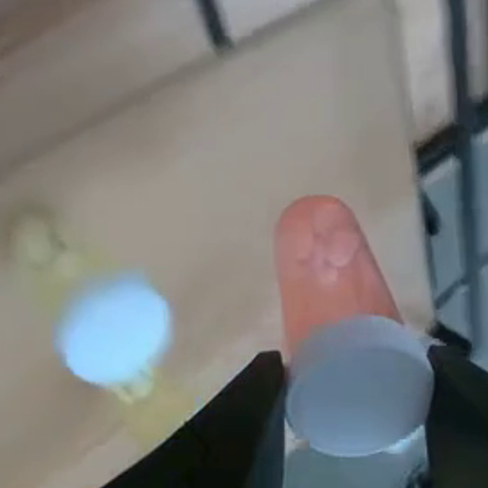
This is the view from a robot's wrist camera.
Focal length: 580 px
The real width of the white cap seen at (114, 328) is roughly 25 millimetres.
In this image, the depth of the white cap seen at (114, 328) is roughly 131 millimetres.
